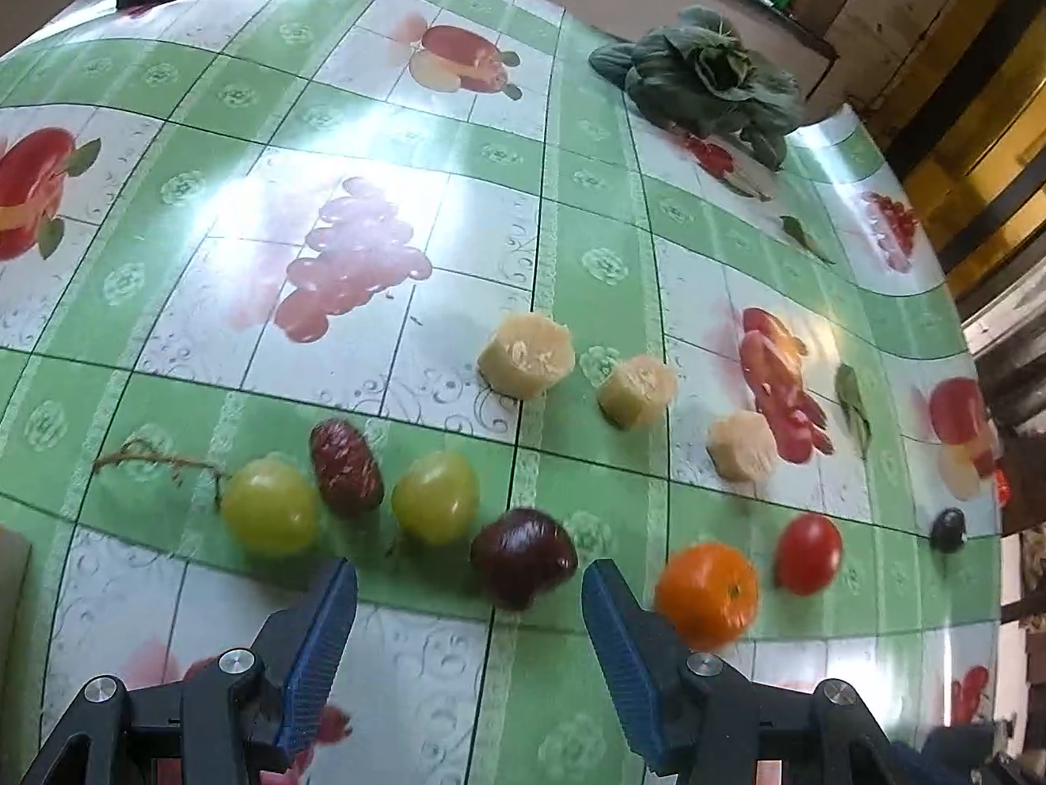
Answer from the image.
<question>With columns numbered from the left edge, is the column shift that would bring the wrinkled red date to the centre positive or negative?</question>
<answer>positive</answer>
<question>If you stuck a marker halfway between the wrinkled red date and the tomato at (808, 554), which side of the marker would the tomato at (808, 554) be on, right or left?</question>
<answer>right</answer>
<question>A crop window is centered on the tomato at (808, 554). To re-center it on the dark red plum, which way should it slide, left or right?</question>
<answer>left</answer>
